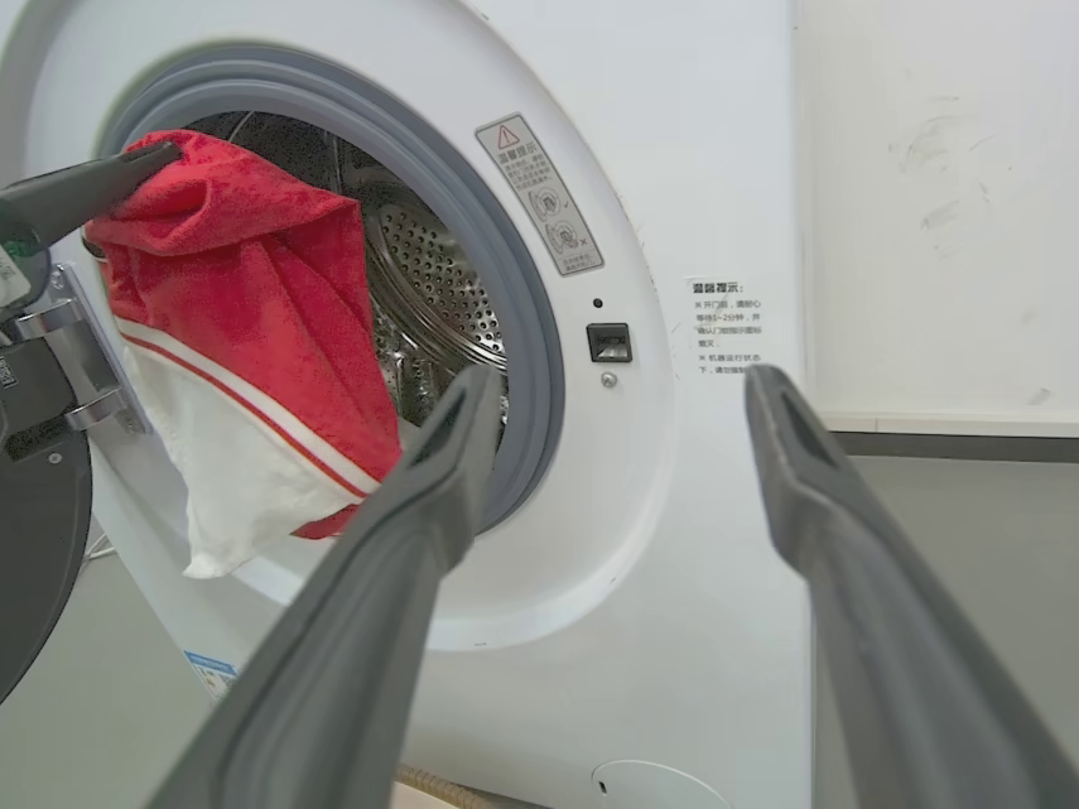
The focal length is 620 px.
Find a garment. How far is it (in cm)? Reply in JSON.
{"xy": [231, 242], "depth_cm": 30.0}
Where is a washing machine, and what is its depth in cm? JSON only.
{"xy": [506, 49], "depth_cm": 26.8}
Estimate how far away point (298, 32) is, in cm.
30.2
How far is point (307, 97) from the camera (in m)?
0.312
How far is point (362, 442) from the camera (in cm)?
32.4
